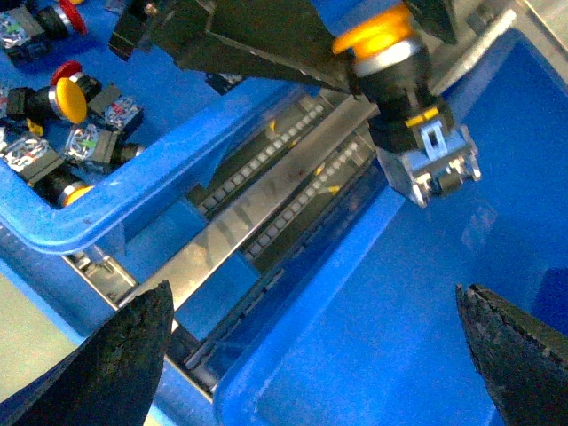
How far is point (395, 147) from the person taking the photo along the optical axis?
168 mm

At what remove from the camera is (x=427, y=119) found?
15.8 cm

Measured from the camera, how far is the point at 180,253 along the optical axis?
0.321 meters

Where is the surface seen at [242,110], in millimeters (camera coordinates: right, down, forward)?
(-25, -65, 215)

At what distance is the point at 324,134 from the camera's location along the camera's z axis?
1.423ft

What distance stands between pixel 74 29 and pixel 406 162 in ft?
1.194

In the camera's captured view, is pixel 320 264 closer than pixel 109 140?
Yes

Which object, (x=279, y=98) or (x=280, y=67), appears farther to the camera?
(x=279, y=98)

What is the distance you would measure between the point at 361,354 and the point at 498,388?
31.9 cm

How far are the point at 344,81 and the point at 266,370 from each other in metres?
0.145

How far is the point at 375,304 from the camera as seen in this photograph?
1.347 feet

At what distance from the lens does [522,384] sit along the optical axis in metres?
0.078

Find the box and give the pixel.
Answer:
(426, 293)

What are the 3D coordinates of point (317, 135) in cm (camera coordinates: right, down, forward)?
(4.0, -10.0, 42.9)

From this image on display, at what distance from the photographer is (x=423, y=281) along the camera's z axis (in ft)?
1.476

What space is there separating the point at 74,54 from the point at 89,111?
81 mm

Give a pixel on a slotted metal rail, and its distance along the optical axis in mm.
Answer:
[265,177], 382 mm

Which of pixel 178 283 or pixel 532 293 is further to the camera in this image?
pixel 532 293

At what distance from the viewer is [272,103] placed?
23.7cm
